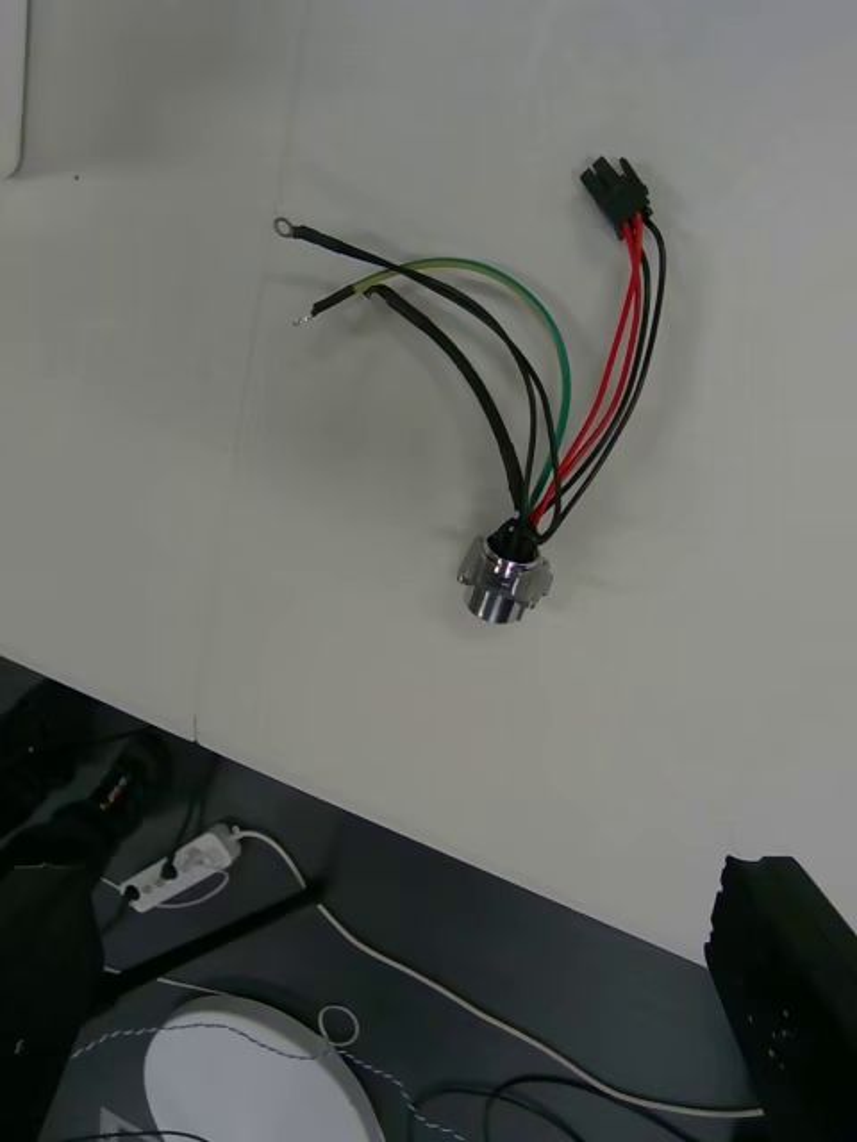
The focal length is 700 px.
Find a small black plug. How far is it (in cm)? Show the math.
Location: (615, 197)
Edge pixels: (598, 161), (634, 214)
Apparent size = √((634 - 598)² + (214 - 161)²) = 64 px
Real size ≈ 2.3 cm
Distance from the camera = focal length · real size / apparent size = 700 · 2.3 / 64 = 25.2 cm
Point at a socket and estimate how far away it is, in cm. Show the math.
Location: (215, 850)
Edge pixels: (174, 857), (191, 885)
Apparent size = √((191 - 174)² + (885 - 857)²) = 33 px
Real size ≈ 6.7 cm
Distance from the camera = focal length · real size / apparent size = 700 · 6.7 / 33 = 142.1 cm
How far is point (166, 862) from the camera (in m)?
1.391
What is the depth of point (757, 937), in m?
0.091
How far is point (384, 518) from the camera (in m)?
0.302
